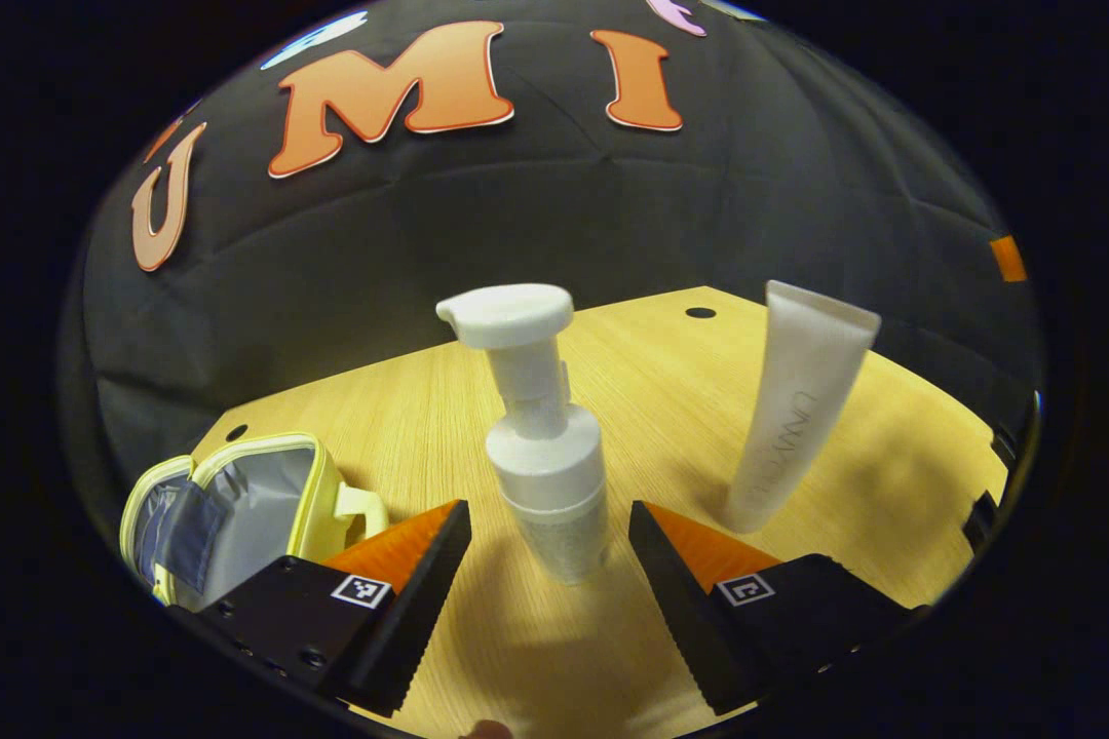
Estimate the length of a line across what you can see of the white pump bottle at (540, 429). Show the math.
Actual size: about 4.1 cm
Edge pixels: (487, 449), (589, 412)
Apparent size = sqrt((589 - 487)^2 + (449 - 412)^2) = 109 px
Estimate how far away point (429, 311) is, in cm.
52.1
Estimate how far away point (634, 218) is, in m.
0.527
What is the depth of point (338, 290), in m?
0.436
